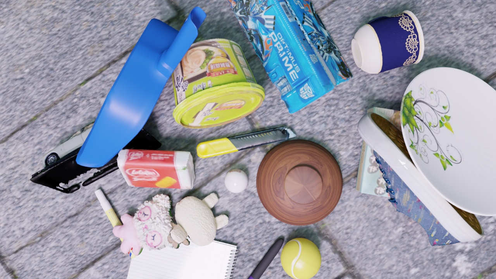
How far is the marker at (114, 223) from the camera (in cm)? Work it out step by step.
Opposite edges: (97, 189), (135, 256)
Real span across the view ~ 13.3 cm
Apparent span = sqrt((135 - 97)**2 + (256 - 189)**2) = 77 px
Focal length ~ 360 px
Distance = focal length * real span / apparent span = 360 * 13.3 / 77 = 62.2 cm
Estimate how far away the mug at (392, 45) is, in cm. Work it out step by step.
Opposite edges: (351, 52), (423, 33)
Real span across the view ~ 12.1 cm
Apparent span = sqrt((423 - 351)**2 + (52 - 33)**2) = 74 px
Distance = focal length * real span / apparent span = 360 * 12.1 / 74 = 58.9 cm
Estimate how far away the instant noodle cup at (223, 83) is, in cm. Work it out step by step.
Opposite edges: (172, 86), (262, 87)
Real span across the view ~ 14.2 cm
Apparent span = sqrt((262 - 172)**2 + (87 - 86)**2) = 90 px
Distance = focal length * real span / apparent span = 360 * 14.2 / 90 = 56.8 cm
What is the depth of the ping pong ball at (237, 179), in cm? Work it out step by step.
Opposite edges: (236, 168), (236, 193)
Real span across the view ~ 4.1 cm
Apparent span = 193 - 168 = 25 px
Distance = focal length * real span / apparent span = 360 * 4.1 / 25 = 59.0 cm
